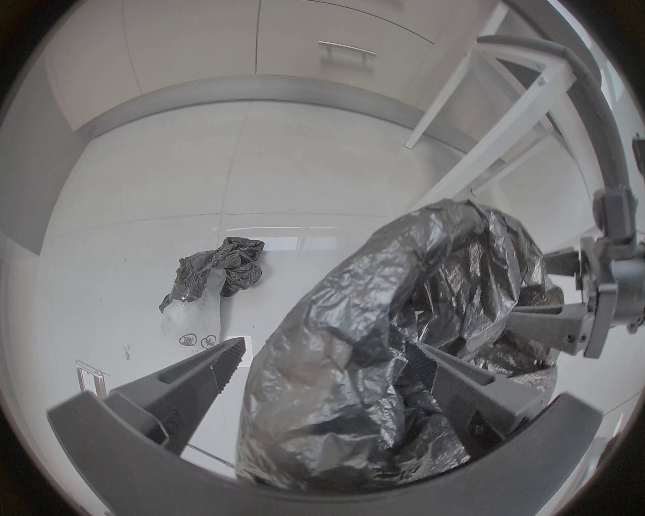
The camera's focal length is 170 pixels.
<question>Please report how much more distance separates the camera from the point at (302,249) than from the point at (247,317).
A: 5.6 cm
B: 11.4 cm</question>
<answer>A</answer>
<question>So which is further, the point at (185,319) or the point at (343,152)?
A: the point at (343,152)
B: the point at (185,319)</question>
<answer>A</answer>
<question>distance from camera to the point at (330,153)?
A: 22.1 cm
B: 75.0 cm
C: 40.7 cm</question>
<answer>C</answer>
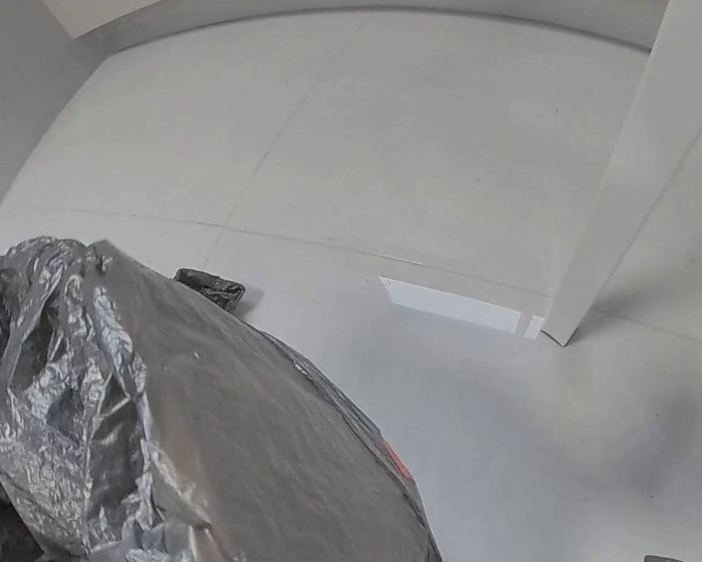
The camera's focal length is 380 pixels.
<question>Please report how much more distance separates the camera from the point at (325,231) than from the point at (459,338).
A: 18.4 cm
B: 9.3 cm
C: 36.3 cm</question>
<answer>B</answer>
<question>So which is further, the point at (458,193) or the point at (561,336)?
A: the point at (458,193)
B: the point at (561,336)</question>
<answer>A</answer>
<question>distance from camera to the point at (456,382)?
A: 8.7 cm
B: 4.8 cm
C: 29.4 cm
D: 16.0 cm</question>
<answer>C</answer>
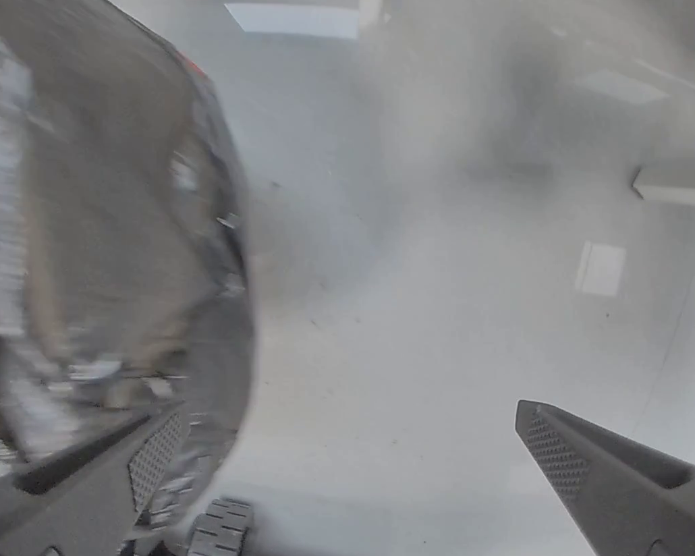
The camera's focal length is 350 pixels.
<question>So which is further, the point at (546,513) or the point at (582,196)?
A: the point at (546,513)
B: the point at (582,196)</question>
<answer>A</answer>
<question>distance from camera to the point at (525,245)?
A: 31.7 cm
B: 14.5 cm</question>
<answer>A</answer>
